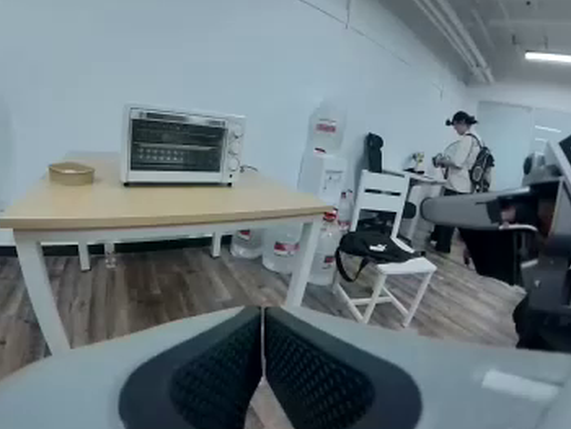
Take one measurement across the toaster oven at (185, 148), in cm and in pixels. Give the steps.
Real size ≈ 41.0 cm
Edge pixels: (124, 144), (241, 152)
Apparent size = √((241 - 124)² + (152 - 144)²) = 117 px
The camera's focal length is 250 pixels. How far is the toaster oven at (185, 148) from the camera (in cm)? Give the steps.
Distance from the camera = focal length × real size / apparent size = 250 × 41.0 / 117 = 87.6 cm
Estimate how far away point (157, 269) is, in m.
1.591
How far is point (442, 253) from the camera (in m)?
2.551
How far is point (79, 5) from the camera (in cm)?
106.4
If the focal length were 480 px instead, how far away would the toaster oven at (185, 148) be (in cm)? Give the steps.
Distance from the camera = focal length × real size / apparent size = 480 × 41.0 / 117 = 168.2 cm
